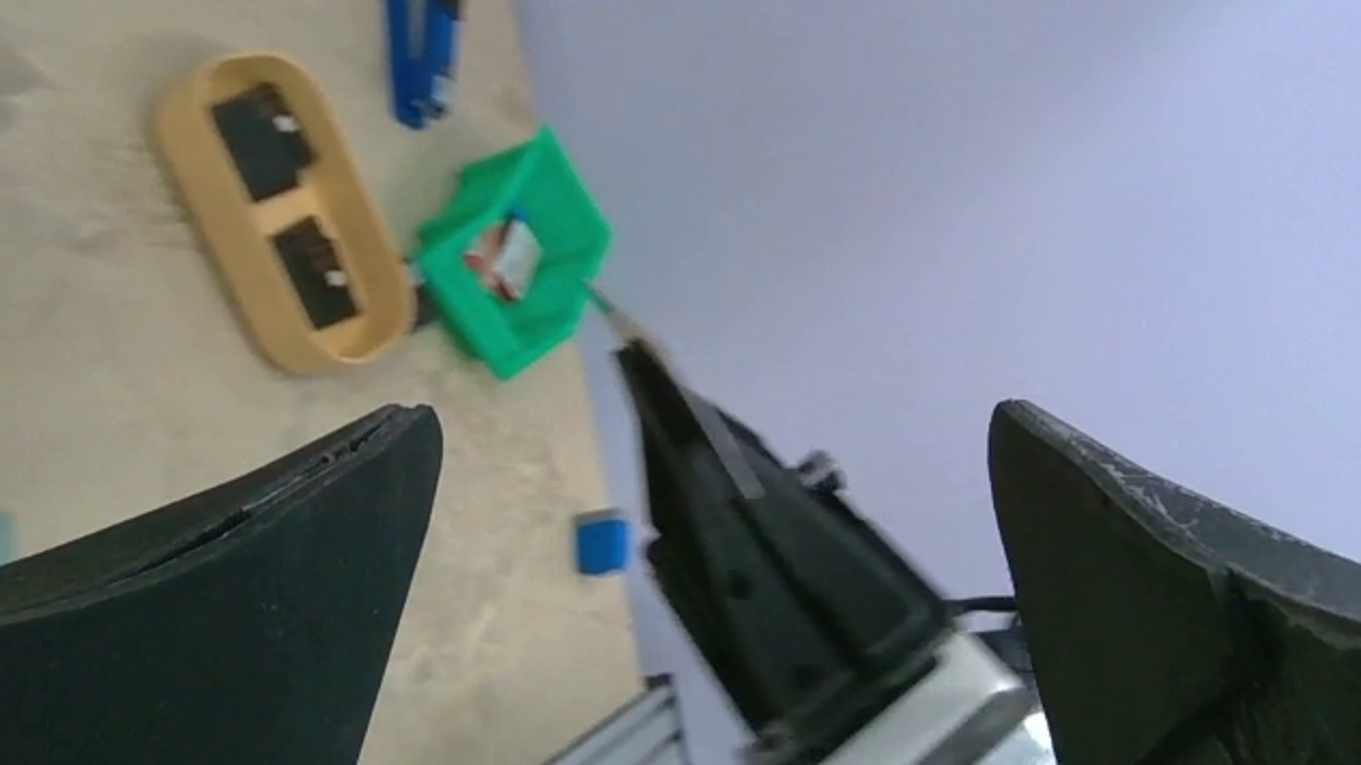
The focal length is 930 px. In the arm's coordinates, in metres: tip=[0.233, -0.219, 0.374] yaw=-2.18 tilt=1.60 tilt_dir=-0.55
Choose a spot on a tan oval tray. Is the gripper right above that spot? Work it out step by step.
Tan oval tray: at (239, 220)
Going straight down, the gripper lands: left of the picture
Error right in the picture ≈ 0.071 m
Error up in the picture ≈ 0.285 m
Picture right, in the arm's axes = (cos(yaw), sin(yaw)) = (cos(-2.18), sin(-2.18)) = (-0.572, -0.820)
Picture up, in the arm's axes = (-sin(yaw), cos(yaw)) = (0.820, -0.572)
Move = error right × picture right + error up × picture up = 0.071 × (-0.572, -0.820) + 0.285 × (0.820, -0.572) = (0.193, -0.221) m
Goal = tip + move = (0.233, -0.219) + (0.193, -0.221) = (0.426, -0.440) m
Distance to move = √(0.193² + (-0.221)²) = 0.293 m
Lined up (within 0.02 m)? 0.293 ≥ 0.02, so no
